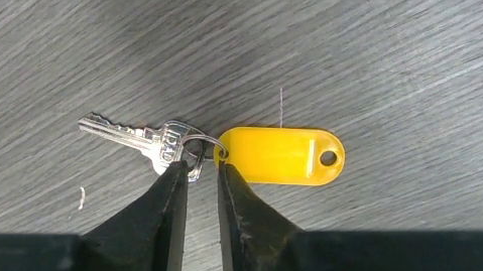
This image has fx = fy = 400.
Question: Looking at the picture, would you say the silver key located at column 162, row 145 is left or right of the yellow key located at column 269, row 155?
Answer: left

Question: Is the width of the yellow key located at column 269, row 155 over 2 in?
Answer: no

